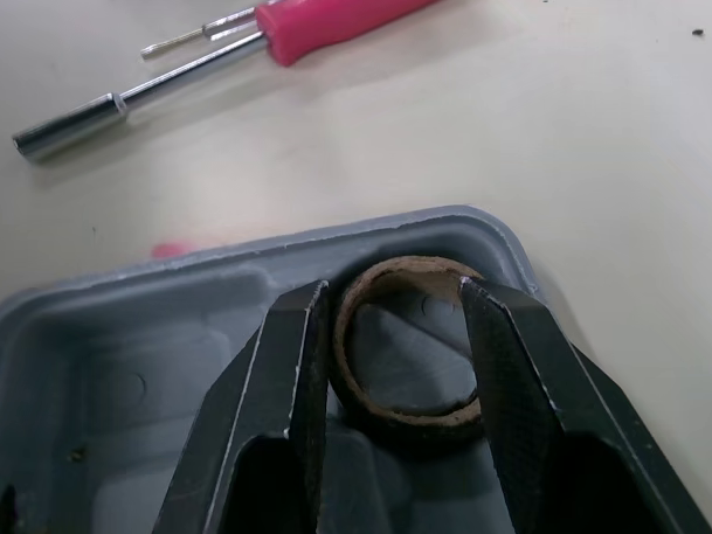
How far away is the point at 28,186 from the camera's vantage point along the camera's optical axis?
0.459 ft

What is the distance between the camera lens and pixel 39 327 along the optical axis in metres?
0.099

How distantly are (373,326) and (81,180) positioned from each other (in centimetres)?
10.4

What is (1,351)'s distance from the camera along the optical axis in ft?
0.307

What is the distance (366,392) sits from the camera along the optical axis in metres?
0.099

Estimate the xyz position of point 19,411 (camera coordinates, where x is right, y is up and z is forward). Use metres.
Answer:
(-0.069, -0.030, 0.092)

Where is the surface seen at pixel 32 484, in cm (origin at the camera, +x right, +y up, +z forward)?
(-6.4, -4.3, 8.9)

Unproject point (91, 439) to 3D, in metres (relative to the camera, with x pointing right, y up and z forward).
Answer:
(-0.056, -0.037, 0.096)

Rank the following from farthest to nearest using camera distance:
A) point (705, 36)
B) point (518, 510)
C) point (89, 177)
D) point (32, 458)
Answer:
point (705, 36) → point (89, 177) → point (32, 458) → point (518, 510)

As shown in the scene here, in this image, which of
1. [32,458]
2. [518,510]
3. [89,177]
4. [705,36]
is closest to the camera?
[518,510]

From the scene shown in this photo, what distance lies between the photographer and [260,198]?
136 mm

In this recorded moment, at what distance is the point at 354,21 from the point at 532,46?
67mm

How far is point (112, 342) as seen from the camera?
0.106 metres

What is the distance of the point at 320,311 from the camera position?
9.4cm

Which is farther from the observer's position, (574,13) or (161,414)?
(574,13)

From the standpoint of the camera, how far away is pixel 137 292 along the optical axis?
0.330 feet

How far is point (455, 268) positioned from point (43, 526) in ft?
0.323

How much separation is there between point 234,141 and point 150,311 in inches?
2.63

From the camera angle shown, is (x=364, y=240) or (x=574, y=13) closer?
(x=364, y=240)

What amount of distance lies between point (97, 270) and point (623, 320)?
0.454 ft

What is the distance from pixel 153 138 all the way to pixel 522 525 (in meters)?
0.146

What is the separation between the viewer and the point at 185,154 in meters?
0.145

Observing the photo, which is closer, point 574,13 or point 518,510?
point 518,510
